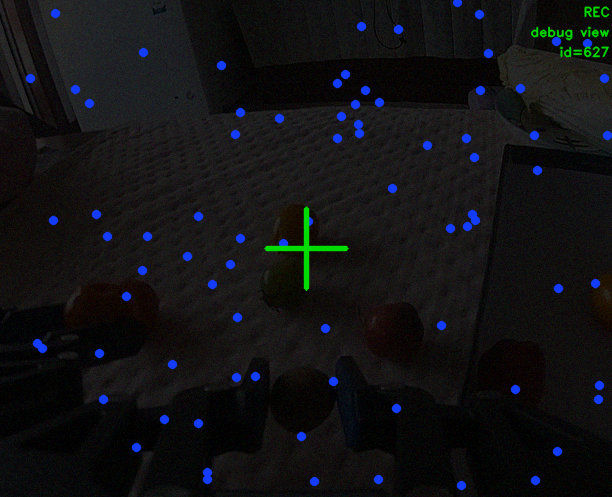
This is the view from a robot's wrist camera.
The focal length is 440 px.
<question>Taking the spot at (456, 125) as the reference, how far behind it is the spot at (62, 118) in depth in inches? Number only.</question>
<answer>66.2</answer>
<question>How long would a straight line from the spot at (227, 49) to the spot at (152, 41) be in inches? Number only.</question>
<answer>13.9</answer>
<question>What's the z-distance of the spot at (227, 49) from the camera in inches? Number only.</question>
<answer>73.5</answer>
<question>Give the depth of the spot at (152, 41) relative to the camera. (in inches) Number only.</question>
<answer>65.8</answer>
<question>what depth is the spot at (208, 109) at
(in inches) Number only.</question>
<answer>71.6</answer>
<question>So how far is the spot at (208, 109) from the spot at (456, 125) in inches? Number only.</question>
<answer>61.6</answer>
